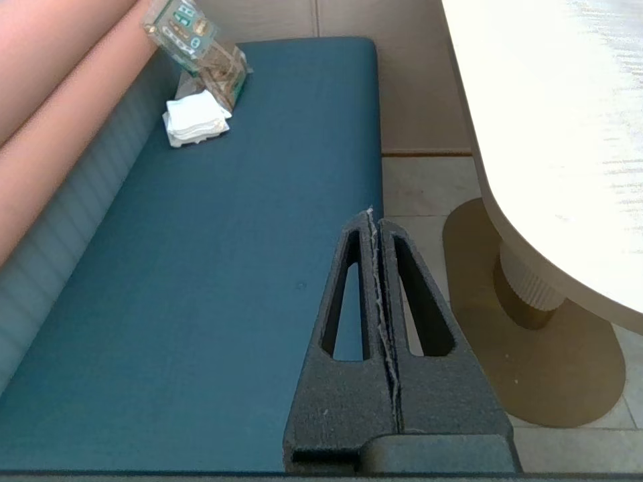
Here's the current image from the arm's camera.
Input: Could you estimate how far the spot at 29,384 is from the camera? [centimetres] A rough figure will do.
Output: around 60cm
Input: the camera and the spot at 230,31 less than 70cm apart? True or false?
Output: false
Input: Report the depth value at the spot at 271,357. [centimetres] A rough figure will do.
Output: around 59cm
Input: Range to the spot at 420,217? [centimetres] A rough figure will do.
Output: around 140cm
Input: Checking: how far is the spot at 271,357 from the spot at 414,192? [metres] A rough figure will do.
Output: around 1.02m
